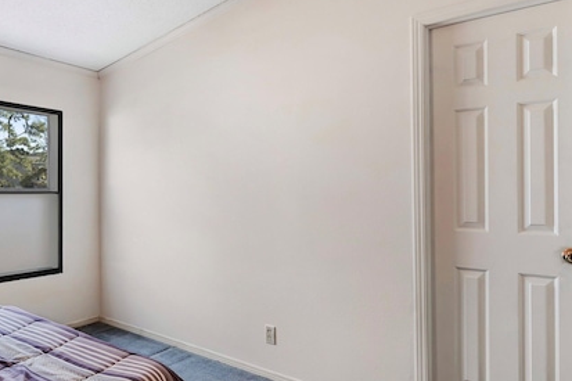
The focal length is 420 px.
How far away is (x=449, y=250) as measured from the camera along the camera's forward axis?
7.29 ft

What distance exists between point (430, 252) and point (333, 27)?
1372 mm

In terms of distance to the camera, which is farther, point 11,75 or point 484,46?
point 11,75

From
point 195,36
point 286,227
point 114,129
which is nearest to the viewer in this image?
point 286,227

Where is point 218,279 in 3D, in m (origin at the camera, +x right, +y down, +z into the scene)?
(-0.51, 0.65, 2.98)

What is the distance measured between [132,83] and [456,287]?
9.78ft

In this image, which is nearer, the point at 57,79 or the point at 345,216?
the point at 345,216

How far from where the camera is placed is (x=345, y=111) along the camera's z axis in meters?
2.45

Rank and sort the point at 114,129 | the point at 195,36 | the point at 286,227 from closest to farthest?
the point at 286,227
the point at 195,36
the point at 114,129

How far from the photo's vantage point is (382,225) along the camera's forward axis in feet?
7.61

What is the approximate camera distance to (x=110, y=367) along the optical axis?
58.1 inches

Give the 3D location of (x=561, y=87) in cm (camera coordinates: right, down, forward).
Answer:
(117, -44, 200)

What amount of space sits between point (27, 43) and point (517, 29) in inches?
130

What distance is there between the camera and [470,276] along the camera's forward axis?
2.17m

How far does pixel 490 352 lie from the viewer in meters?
2.10

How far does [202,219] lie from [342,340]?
1316 mm

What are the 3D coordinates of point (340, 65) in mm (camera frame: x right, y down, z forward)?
(291, -704, 2474)

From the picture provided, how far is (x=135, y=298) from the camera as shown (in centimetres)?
352

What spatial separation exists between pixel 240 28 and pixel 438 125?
4.88ft

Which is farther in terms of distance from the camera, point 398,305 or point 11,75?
point 11,75

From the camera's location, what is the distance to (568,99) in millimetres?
1989

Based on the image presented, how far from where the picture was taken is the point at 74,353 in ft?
5.20

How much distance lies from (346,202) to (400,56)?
82 cm
